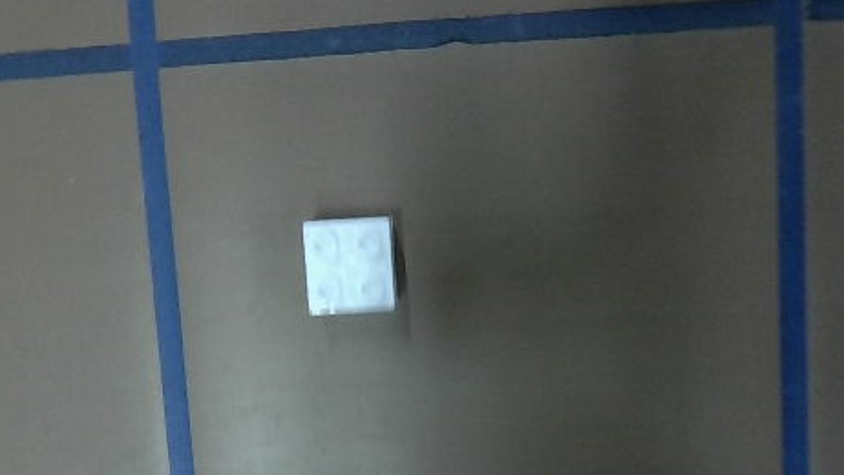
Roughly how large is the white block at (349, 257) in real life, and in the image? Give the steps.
Actual size ~ 3.5 cm
Endpoints: (347, 220), (353, 313)
Size in pixels = sqrt((353 - 347)**2 + (313 - 220)**2) = 93 px
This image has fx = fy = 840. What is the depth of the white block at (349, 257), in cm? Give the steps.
Depth = focal length * actual size / size in pixels = 840 * 3.5 / 93 = 31.6 cm
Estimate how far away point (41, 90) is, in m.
0.323
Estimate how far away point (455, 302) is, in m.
0.323
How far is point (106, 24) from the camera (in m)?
0.318
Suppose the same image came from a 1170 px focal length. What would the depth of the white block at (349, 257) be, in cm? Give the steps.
Depth = focal length * actual size / size in pixels = 1170 * 3.5 / 93 = 44.0 cm
